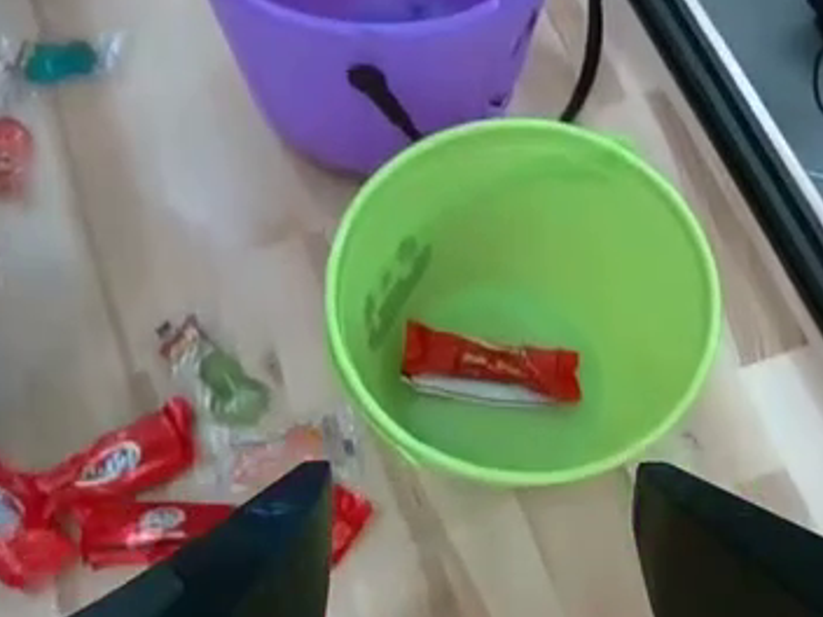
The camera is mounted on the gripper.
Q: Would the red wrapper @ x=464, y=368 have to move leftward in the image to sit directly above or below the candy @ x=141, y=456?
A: Yes.
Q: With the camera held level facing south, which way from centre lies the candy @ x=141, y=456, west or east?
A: East.
